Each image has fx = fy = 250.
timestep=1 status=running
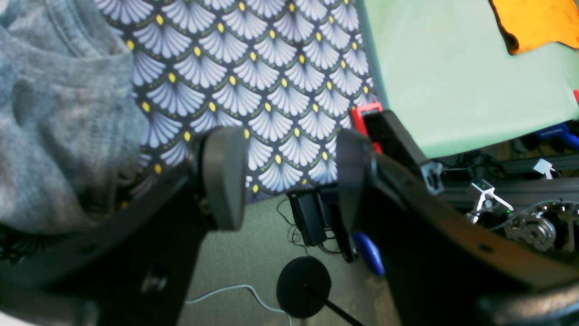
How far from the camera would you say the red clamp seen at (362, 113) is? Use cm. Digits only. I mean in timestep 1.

21.1

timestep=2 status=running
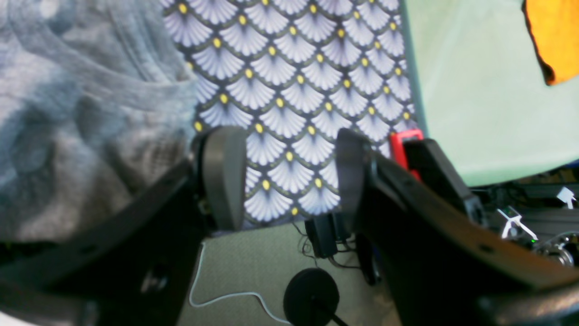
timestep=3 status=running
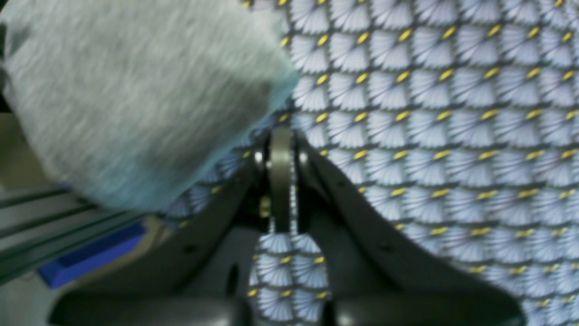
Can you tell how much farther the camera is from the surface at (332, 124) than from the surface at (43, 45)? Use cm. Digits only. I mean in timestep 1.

8.8

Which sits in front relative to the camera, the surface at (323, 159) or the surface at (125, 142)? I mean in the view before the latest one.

surface at (125, 142)

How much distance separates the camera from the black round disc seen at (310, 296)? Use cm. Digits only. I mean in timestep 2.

94.1

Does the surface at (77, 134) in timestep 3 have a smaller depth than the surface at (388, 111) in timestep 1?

Yes.

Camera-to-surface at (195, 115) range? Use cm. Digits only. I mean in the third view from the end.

16.4

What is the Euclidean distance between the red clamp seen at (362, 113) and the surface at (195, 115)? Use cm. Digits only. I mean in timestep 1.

13.3

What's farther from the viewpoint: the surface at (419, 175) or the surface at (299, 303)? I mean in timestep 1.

surface at (299, 303)

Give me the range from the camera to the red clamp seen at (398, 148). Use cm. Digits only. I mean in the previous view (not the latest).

20.9

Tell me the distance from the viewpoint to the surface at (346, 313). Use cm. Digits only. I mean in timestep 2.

98.9

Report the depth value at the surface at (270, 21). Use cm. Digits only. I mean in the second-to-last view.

18.4

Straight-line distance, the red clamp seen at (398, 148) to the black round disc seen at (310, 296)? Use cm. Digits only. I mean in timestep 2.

89.8

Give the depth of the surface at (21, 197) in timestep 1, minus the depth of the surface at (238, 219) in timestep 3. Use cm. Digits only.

3.2

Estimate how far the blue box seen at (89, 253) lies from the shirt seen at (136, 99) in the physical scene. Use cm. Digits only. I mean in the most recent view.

27.4

